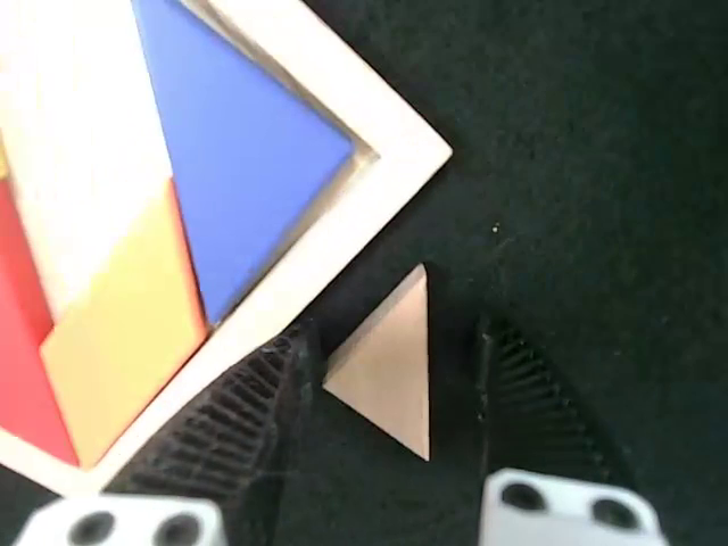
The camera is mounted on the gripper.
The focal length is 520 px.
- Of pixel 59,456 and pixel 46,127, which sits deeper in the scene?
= pixel 59,456
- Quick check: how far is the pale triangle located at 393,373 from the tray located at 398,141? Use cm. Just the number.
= 5.4
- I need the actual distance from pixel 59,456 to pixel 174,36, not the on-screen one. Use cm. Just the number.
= 10.0
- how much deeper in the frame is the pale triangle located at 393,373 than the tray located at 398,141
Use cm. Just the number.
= 2.1
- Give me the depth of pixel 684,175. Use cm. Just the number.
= 11.1
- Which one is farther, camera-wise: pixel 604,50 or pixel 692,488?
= pixel 692,488
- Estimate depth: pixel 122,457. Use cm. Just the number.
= 12.6
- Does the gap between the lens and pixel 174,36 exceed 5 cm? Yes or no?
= Yes
